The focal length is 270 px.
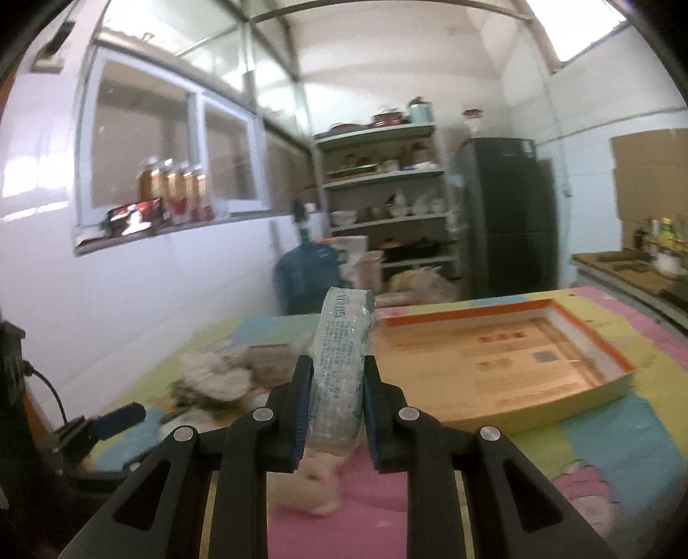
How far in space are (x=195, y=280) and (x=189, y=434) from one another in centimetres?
65.7

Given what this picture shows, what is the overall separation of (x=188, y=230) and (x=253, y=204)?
622 mm

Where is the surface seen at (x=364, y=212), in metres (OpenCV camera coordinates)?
(0.211, -0.667, 2.104)

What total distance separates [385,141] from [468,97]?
3.287 feet

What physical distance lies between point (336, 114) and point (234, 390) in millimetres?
2520

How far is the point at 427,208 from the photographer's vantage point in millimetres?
1888

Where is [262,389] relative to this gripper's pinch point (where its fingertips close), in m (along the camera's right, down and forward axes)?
(-0.095, 0.081, 0.172)

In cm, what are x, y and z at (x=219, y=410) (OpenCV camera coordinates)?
(-13.8, 13.4, 26.2)

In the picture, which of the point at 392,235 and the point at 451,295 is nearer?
the point at 451,295

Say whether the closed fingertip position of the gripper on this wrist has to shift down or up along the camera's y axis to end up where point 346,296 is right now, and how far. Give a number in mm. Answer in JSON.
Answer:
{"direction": "up", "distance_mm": 35}

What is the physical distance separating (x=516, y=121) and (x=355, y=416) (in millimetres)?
2831

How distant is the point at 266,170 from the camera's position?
4.079 ft

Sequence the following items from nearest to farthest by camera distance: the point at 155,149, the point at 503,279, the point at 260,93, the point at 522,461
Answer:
the point at 522,461, the point at 155,149, the point at 260,93, the point at 503,279

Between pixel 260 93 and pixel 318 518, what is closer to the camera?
pixel 318 518

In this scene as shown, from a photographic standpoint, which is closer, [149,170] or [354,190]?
[149,170]

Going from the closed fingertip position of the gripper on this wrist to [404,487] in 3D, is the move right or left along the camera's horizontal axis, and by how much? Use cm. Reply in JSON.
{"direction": "right", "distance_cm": 4.9}

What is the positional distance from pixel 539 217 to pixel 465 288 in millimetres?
903

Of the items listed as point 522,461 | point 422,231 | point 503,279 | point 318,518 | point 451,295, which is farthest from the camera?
point 422,231

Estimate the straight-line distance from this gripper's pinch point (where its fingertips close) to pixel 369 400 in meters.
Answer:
0.041

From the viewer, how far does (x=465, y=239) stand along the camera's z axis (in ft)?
6.702

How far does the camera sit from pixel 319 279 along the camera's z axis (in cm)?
111.0

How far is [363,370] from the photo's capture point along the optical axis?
0.107 meters

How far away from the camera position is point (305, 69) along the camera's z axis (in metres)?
1.938

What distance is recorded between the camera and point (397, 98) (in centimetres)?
190.8

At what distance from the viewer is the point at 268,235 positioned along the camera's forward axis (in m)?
1.091

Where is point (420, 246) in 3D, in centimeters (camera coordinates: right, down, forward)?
(64.9, -37.7, 201.0)

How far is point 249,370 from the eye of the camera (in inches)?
12.85
